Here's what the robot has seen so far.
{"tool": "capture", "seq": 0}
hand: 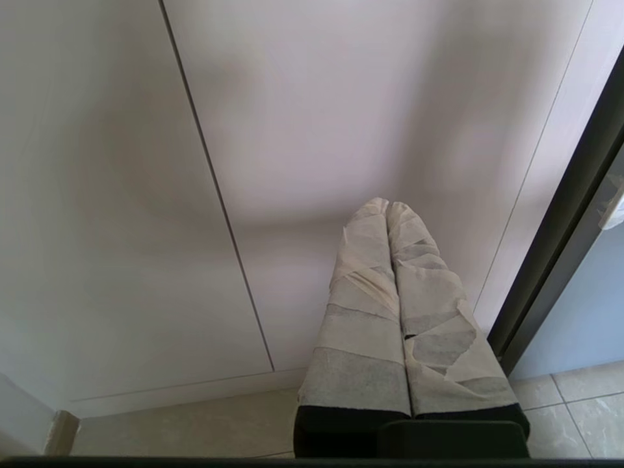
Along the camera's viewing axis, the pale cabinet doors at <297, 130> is fifty-three centimetres out.
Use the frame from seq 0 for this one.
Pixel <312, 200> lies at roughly sixty-two centimetres from the camera.
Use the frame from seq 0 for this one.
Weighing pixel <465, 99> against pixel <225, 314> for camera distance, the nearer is pixel <465, 99>.
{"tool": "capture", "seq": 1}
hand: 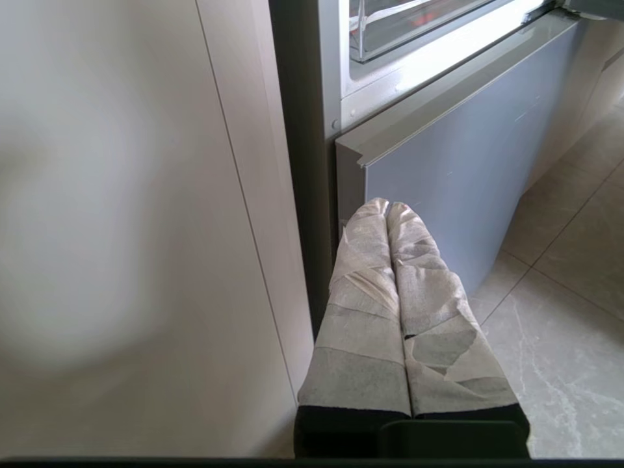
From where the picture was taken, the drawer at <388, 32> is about fifty-one centimetres away.
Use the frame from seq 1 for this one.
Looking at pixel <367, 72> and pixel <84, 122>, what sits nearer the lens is pixel <84, 122>.
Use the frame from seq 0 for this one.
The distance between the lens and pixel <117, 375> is ninety-five centimetres.
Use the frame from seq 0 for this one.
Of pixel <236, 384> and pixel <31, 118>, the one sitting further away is pixel <236, 384>.
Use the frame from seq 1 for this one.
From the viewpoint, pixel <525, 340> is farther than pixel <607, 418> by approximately seventeen centimetres.
